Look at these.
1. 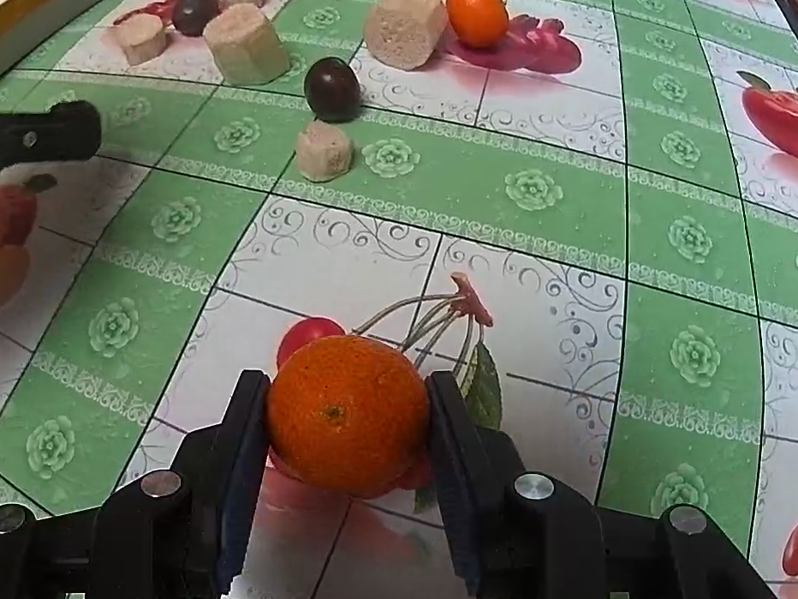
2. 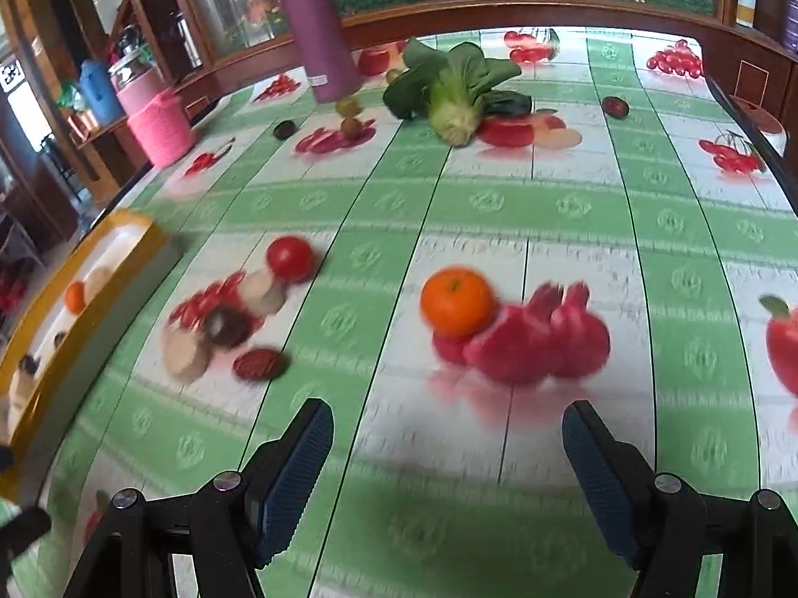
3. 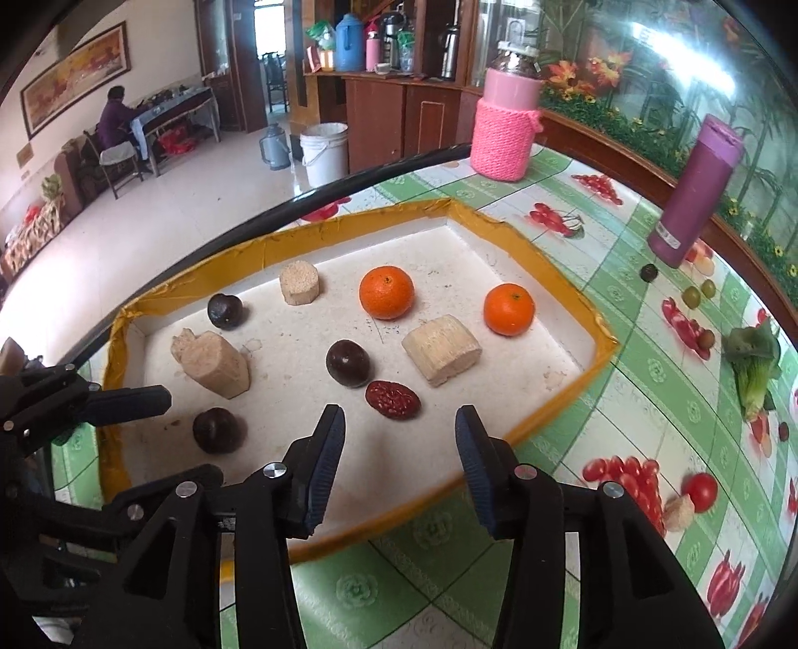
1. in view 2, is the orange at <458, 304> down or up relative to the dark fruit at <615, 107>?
down
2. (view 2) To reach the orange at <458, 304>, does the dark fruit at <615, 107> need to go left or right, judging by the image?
left
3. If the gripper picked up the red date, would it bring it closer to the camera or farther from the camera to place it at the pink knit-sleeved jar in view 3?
farther
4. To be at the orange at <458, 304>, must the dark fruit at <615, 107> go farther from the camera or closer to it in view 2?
closer
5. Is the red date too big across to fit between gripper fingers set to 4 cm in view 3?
No.
